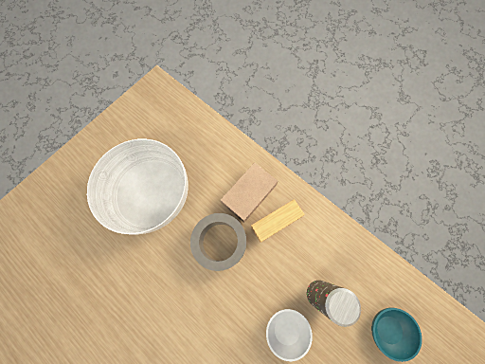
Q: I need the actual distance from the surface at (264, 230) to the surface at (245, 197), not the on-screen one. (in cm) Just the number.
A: 8
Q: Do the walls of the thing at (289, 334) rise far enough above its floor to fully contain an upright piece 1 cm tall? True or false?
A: true
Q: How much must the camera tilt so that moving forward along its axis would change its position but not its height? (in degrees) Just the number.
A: 74
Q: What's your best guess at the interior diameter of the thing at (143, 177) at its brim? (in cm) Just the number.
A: 19
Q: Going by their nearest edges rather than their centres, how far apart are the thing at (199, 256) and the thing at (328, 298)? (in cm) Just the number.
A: 14
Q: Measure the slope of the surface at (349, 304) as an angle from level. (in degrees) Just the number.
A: 0
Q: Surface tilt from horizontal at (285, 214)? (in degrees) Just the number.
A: 0
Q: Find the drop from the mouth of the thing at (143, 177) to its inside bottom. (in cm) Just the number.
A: 7
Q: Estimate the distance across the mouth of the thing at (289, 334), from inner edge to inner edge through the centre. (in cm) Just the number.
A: 8
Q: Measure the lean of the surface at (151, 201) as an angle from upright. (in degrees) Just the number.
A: 90
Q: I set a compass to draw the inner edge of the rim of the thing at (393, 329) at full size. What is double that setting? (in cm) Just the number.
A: 8
